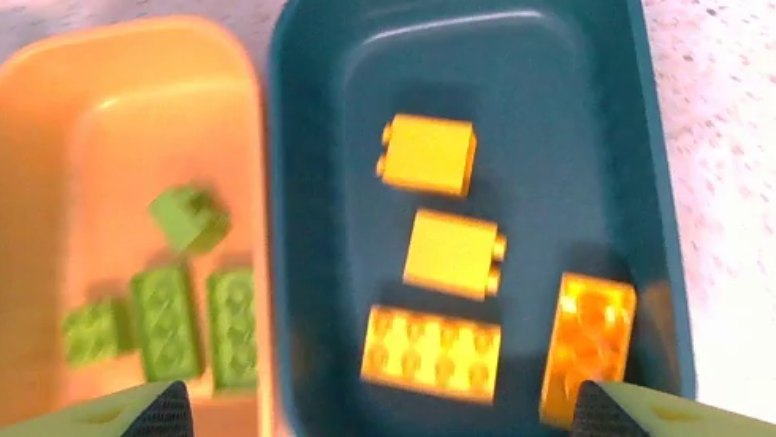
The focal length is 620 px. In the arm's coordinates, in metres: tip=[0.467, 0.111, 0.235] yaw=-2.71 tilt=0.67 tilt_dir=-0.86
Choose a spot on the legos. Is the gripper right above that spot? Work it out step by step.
Legos: pixel (433, 352)
Going straight down, the gripper lands at: (474, 335)
Gap right in the image ≈ -0.019 m
Gap up in the image ≈ -0.009 m
Image right, in the arm's axes = (cos(yaw), sin(yaw)) = (cos(-2.71), sin(-2.71)) = (-0.908, -0.418)
Image up, in the arm's axes = (-sin(yaw), cos(yaw)) = (0.418, -0.908)
Move = gap right · image right + gap up · image up = -0.019 · (-0.908, -0.418) + (-0.009) · (0.418, -0.908) = (0.013, 0.016) m
New position = tip + move = (0.467, 0.111) + (0.013, 0.016) = (0.480, 0.127) m
Distance to move = √(0.013² + 0.016²) = 0.021 m
Lined up (within 0.02 m)? 0.021 ≥ 0.02, so no
